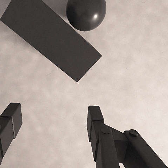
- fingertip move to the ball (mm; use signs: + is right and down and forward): [25, -74, 48]
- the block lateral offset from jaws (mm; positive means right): -6
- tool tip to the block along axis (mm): 41
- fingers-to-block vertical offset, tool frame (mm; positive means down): -55
